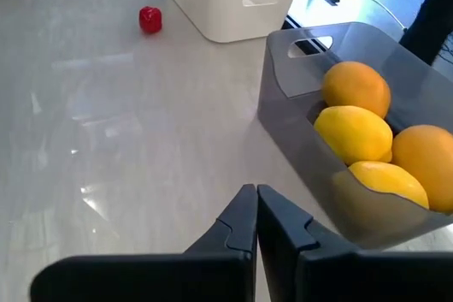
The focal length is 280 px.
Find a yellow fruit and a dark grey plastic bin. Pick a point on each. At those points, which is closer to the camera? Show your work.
Yellow fruit: pixel (429, 153), depth ≈ 21.9 cm
Dark grey plastic bin: pixel (378, 219), depth ≈ 18.6 cm
Compare the depths: 18.6 < 21.9
Closer: dark grey plastic bin
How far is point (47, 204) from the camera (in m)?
0.200
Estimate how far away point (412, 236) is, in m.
0.186
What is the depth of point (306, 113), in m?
0.304
